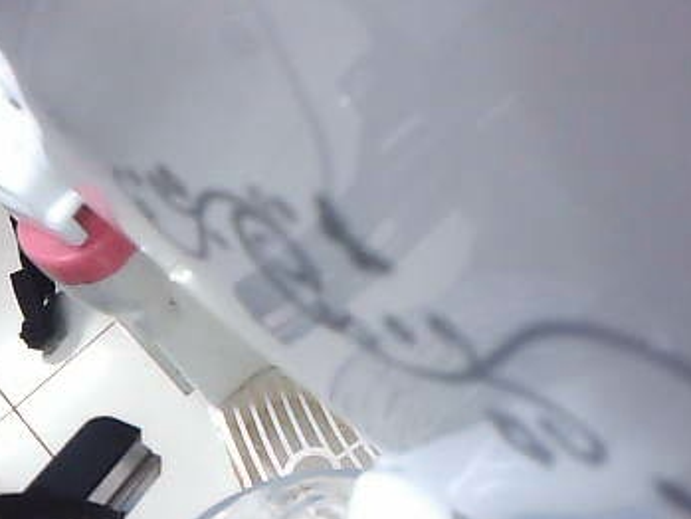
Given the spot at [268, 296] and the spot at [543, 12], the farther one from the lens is the spot at [268, 296].
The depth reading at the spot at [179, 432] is 109.8 centimeters.
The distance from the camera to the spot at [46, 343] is 121.0 centimeters.
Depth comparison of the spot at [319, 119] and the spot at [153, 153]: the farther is the spot at [153, 153].
